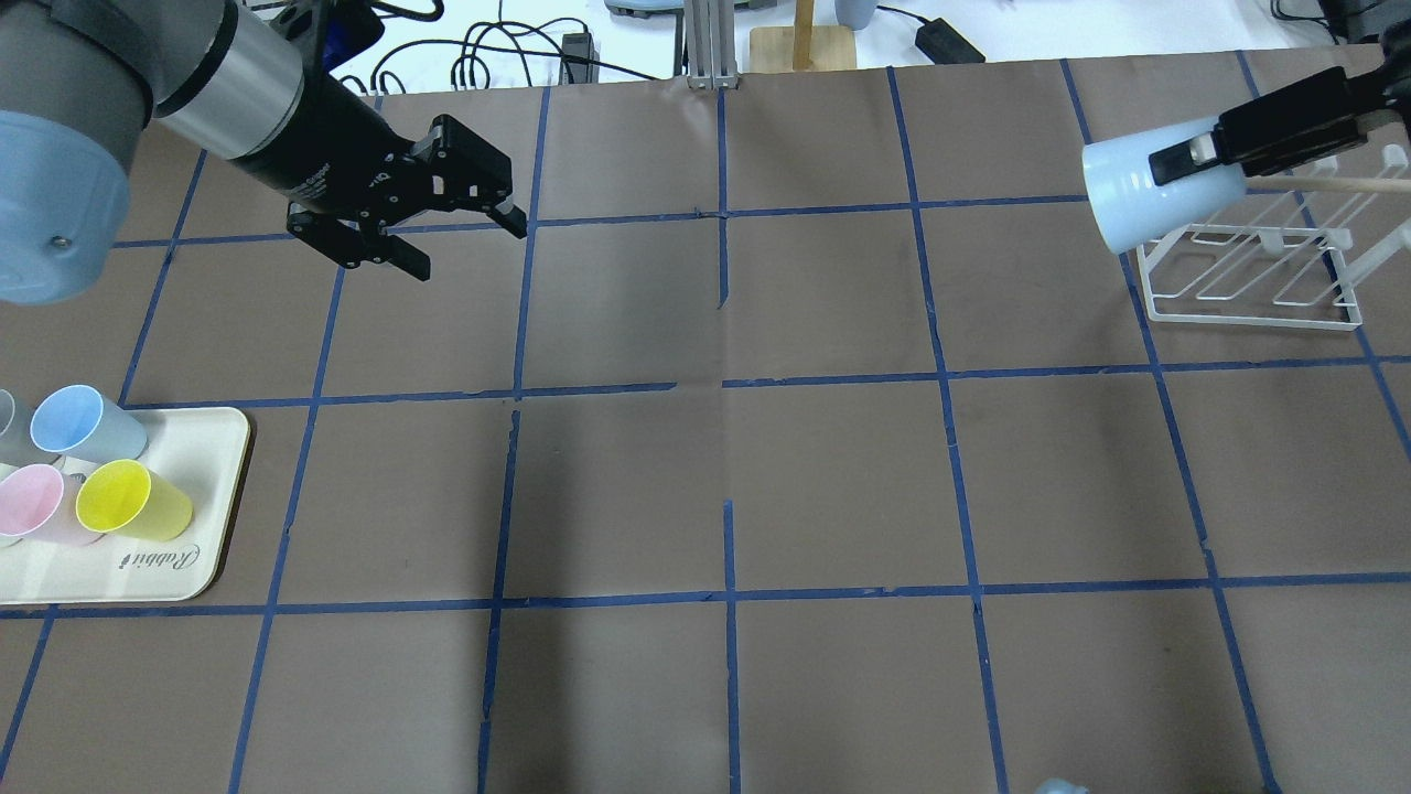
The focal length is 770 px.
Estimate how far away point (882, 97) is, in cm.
104.2
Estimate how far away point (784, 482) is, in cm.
83.2
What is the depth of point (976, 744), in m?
0.716
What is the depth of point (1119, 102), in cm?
102.5
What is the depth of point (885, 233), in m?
0.952
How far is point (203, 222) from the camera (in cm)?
103.2
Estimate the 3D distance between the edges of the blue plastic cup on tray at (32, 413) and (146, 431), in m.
0.101
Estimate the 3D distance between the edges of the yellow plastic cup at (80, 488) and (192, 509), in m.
0.100
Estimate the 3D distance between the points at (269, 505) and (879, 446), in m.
0.678
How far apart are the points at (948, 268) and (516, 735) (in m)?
0.703
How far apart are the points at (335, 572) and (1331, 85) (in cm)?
90.5
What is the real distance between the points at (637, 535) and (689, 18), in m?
0.639
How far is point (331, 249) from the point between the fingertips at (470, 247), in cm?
9.4
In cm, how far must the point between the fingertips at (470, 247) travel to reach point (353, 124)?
14.3
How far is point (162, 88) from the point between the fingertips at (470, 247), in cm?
22.5
